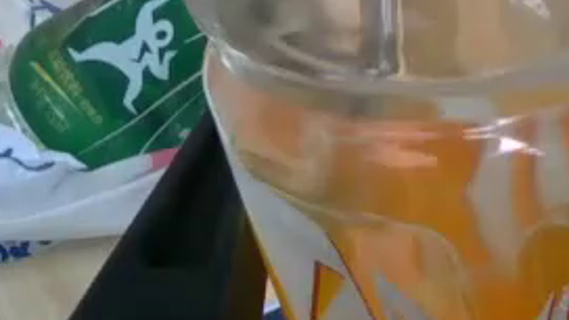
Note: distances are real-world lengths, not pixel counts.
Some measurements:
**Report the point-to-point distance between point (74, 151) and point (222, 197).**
Close to 18.6 centimeters.

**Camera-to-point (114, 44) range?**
It's about 25.4 centimeters away.

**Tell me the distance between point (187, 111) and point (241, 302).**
Roughly 18.5 centimeters in a straight line.

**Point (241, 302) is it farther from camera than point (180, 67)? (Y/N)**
N

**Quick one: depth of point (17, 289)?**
Maybe 24.8 centimeters.

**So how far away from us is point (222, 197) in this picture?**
Maybe 9.3 centimeters.

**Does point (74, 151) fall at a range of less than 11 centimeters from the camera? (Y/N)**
N

